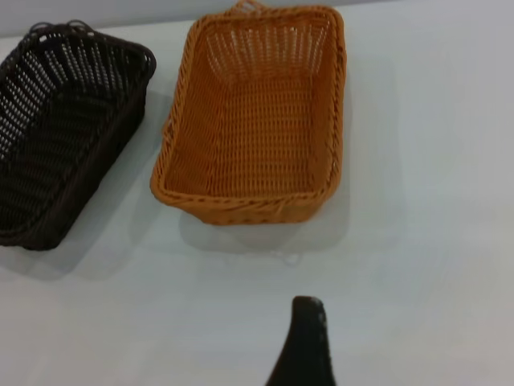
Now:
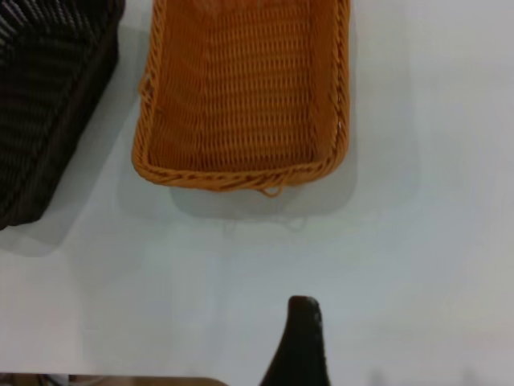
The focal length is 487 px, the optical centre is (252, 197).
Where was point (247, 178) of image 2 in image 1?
[250, 202]
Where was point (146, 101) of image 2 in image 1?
[167, 141]
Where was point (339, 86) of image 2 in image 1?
[334, 133]
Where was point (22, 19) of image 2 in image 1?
[63, 78]
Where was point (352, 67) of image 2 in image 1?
[347, 130]
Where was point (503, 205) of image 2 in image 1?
[481, 248]
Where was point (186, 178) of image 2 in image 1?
[196, 201]
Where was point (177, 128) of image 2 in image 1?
[191, 168]
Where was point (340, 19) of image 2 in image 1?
[336, 83]
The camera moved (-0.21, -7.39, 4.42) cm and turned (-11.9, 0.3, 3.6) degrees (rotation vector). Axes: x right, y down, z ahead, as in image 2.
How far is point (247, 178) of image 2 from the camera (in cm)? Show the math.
Same point in image 1: (250, 202)
Lens distortion: small
Corrected for the turn = (250, 202) rotated by (11.9, -0.3, -3.6) degrees = (244, 100)
Parallax in y = 100 − 178 = -78 px
Pixels from centre = 100 − 197 = -97 px
Depth = (focal length × move down − pixels from centre × move ahead) ÷ parallax = (487 × (-7.39) − (-97) × 4.42) ÷ (-78) = (-3598.93 − (-428.74)) ÷ (-78) = -3170.19 ÷ (-78) = 40.6 cm
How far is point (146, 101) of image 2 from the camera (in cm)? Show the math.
Same point in image 1: (167, 141)
Lens distortion: small
Corrected for the turn = (167, 141) rotated by (11.9, -0.3, -3.6) degrees = (154, 40)
Parallax in y = 40 − 101 = -61 px
Pixels from centre = 40 − 197 = -157 px
Depth = (focal length × move down − pixels from centre × move ahead) ÷ parallax = (487 × (-7.39) − (-157) × 4.42) ÷ (-61) = (-3598.93 − (-693.94)) ÷ (-61) = -2904.99 ÷ (-61) = 47.6 cm
